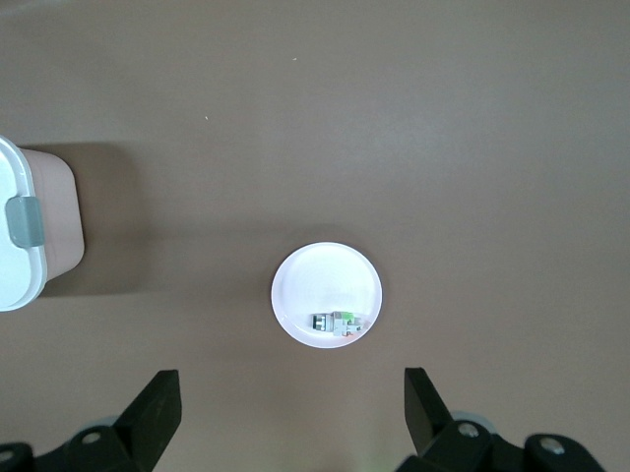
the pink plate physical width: 18.6 centimeters
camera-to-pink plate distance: 64.4 centimeters
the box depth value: 48.5 centimeters
